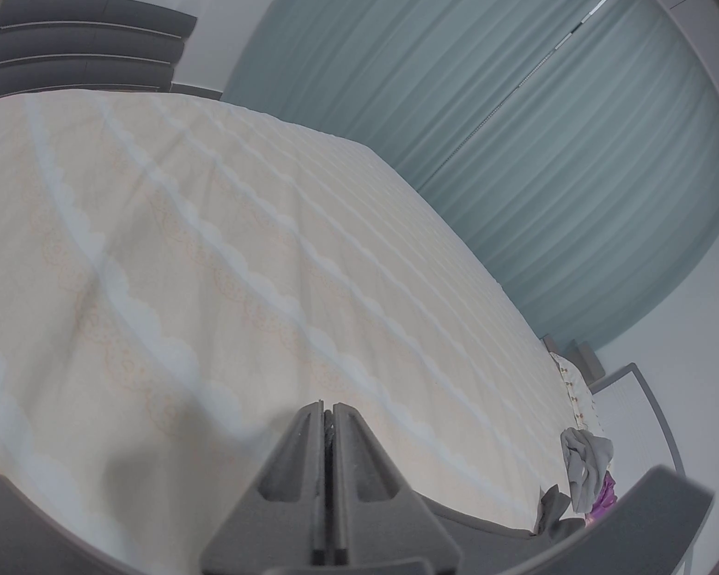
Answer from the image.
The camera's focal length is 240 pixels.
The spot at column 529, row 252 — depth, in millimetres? 1260 millimeters
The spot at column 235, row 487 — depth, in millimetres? 75 millimeters
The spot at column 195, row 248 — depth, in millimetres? 131 millimeters
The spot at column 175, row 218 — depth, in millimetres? 132 millimeters
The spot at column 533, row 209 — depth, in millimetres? 1153 millimeters
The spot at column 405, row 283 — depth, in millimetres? 310 millimeters
